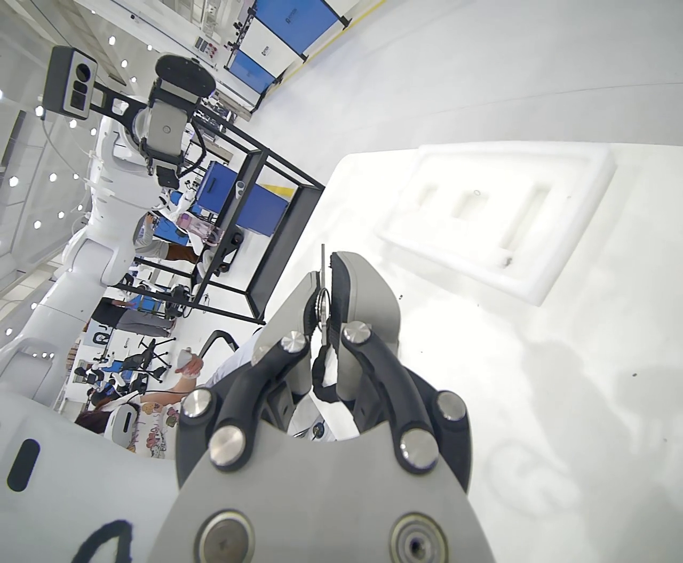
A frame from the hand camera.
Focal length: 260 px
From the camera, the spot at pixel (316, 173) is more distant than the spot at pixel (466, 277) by 189.8 cm.
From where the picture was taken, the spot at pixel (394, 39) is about 212.5 cm away.
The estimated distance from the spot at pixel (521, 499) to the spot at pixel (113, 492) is 50.1 cm.
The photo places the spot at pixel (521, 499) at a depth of 25.4 cm.
